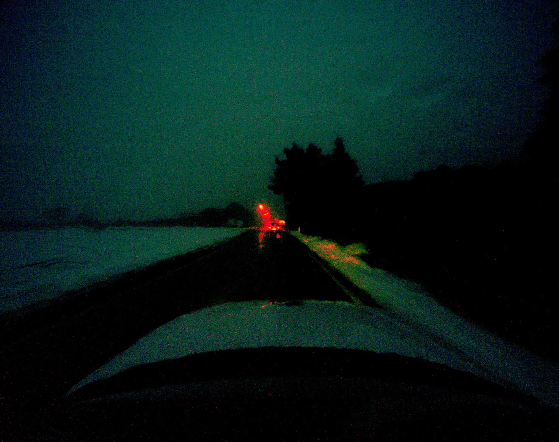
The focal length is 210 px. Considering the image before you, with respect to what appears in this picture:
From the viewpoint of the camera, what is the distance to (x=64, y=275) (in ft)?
22.3

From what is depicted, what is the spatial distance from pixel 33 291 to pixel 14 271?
3.81m

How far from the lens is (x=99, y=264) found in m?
8.22

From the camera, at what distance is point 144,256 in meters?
10.00

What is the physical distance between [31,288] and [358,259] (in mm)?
9882

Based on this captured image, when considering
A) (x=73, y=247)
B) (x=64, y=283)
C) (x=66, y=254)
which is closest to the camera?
(x=64, y=283)

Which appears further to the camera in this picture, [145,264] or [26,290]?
[145,264]

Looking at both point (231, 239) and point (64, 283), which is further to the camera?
point (231, 239)

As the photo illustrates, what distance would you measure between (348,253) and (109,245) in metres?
14.1

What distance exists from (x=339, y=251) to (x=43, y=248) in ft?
55.3

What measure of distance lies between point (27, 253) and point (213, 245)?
28.0 feet

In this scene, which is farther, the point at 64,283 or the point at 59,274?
the point at 59,274

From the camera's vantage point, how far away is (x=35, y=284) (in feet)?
19.0

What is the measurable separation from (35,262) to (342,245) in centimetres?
1273

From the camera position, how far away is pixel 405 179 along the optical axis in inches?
349

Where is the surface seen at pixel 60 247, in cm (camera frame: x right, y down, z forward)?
(-1320, 159, 1238)

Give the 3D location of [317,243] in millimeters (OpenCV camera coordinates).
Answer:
(2253, 1551, 14020)

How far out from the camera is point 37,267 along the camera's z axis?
7257mm

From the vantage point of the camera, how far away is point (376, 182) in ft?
30.8

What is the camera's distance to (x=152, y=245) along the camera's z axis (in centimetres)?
1313

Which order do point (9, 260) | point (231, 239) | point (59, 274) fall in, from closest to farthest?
point (59, 274), point (9, 260), point (231, 239)

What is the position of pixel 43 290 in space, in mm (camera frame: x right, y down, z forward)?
(-5390, 1564, 4706)

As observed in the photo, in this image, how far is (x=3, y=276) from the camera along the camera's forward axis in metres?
6.32
